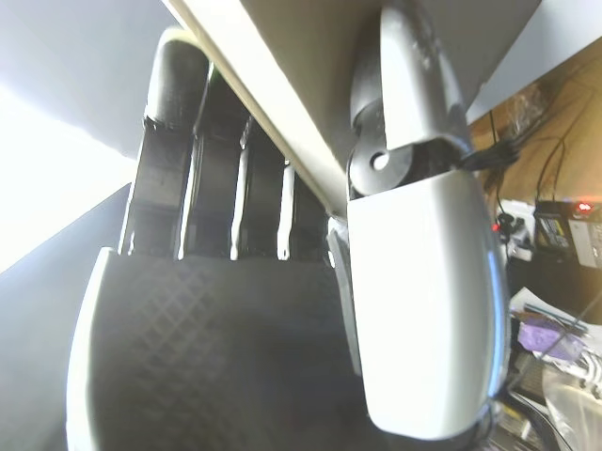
which of point (529, 117) and point (583, 38) does the camera see from farther away
Reply in plain English.
Farther: point (529, 117)
What's the range from the camera to point (532, 245), in inches? Reply in plain English.
Maybe 27.7in.
What's farther from the viewpoint: point (531, 64) or point (578, 399)? Reply in plain English.
I'd go with point (578, 399).
Along the viewing direction, how far away is point (570, 396), in inches? Reply in plain English.
Looks like 35.0in.
What depth would a depth sensor at the camera report for point (578, 407), in inches? Reply in plain English.
About 34.6in.
